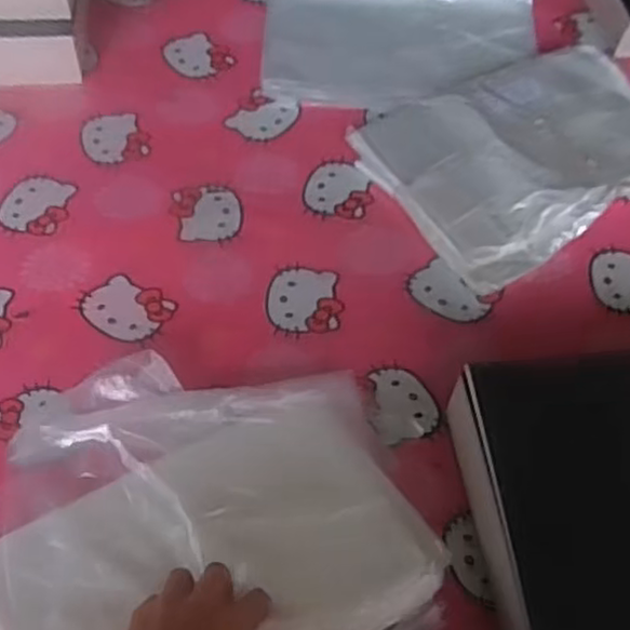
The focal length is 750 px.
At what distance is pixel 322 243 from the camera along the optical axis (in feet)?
2.676

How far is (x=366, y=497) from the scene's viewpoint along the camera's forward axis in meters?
0.607

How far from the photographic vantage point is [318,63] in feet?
3.271

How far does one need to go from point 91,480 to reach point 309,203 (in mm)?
397

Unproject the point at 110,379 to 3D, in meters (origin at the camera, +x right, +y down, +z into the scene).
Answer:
(-0.180, 0.058, 0.650)

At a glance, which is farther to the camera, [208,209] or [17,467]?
[208,209]

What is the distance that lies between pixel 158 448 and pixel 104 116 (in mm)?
470

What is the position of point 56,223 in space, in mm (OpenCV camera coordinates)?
(-276, -92, 818)

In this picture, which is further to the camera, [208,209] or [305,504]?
[208,209]

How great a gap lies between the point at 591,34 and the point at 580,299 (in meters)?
0.437

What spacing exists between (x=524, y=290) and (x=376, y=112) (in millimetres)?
295

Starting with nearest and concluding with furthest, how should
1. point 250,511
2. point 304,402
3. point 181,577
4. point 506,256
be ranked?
point 181,577, point 250,511, point 304,402, point 506,256

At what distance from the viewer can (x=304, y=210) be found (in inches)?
33.38

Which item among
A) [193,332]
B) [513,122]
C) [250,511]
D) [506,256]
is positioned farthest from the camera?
[513,122]

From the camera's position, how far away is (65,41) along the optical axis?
0.924m

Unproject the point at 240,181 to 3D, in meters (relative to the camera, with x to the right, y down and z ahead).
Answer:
(-0.085, -0.138, 0.868)

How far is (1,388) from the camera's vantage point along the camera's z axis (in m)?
0.675

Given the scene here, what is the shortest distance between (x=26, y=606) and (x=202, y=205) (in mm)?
464

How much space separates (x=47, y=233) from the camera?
0.807 m

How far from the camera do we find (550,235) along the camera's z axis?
814mm

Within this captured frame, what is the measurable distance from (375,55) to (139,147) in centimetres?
31.5

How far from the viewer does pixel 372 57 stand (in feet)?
3.292
